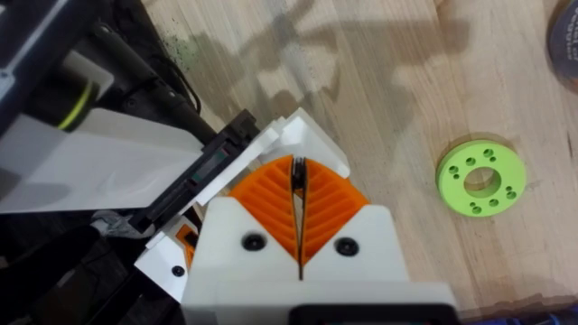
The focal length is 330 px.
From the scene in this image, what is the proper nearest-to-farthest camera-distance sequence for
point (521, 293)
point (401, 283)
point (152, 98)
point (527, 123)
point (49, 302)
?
point (401, 283)
point (152, 98)
point (527, 123)
point (521, 293)
point (49, 302)

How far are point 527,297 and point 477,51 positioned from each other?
321mm

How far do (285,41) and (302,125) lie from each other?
0.615 ft

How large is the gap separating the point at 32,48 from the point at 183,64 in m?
0.31

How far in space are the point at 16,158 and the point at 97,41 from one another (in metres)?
0.09

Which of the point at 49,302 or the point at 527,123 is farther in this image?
the point at 49,302

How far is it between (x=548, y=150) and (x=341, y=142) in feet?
0.73

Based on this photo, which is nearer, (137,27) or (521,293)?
(137,27)

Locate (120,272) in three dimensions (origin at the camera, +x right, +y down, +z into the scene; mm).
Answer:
(-839, 558, 1606)

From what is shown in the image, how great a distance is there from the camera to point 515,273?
16.30 inches

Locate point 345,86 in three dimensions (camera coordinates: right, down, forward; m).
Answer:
(0.058, -0.080, 0.368)

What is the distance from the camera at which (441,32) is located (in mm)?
337

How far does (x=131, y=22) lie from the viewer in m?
0.36

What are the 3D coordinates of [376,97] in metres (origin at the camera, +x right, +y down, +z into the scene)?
(0.092, -0.067, 0.367)

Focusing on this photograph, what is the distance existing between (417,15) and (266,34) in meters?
0.16

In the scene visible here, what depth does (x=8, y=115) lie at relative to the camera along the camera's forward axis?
101mm

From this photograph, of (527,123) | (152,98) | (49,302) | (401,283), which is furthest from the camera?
(49,302)

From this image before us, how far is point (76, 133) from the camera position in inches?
5.61

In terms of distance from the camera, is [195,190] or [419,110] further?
[419,110]

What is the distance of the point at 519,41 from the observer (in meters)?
0.33

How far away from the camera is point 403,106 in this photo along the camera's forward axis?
1.202 ft

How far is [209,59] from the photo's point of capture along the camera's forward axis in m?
0.38

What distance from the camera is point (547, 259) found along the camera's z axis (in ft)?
1.32
